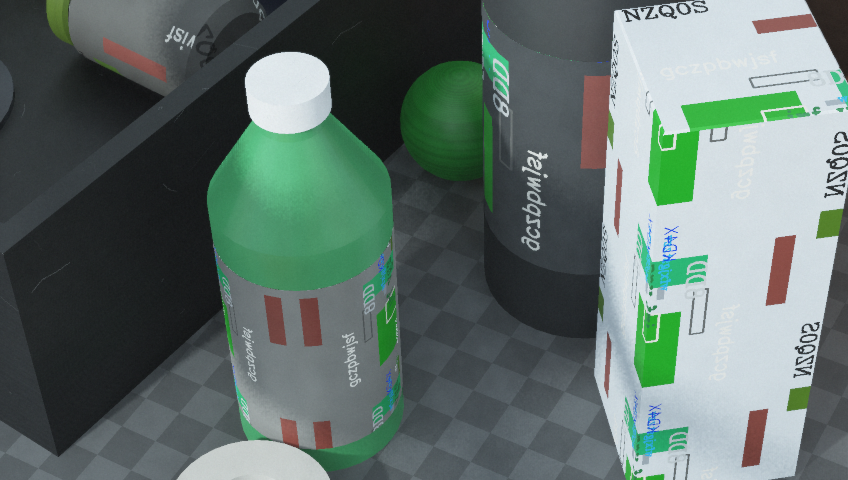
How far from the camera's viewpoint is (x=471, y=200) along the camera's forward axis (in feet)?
2.820

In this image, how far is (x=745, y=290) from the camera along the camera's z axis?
65.3 cm

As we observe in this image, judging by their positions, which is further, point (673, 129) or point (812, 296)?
point (812, 296)

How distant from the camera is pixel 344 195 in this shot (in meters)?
0.659

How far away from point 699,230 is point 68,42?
41.5 cm

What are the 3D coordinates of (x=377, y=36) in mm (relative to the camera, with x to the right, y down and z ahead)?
(-21, -93, 828)

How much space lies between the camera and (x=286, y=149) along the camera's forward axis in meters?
0.649

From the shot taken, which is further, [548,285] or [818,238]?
[548,285]

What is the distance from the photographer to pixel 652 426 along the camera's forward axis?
0.699 metres

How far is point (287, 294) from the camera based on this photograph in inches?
26.47

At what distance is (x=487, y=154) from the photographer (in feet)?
2.501

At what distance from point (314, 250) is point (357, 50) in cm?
18.4

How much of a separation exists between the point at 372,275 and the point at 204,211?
0.384 ft

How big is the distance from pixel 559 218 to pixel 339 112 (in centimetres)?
13.4

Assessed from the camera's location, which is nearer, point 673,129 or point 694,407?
point 673,129

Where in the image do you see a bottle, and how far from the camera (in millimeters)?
[308,271], 664 millimeters

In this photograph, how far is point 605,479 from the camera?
2.425ft

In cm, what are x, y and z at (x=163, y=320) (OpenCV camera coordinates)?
(-11.2, 3.5, 77.9)
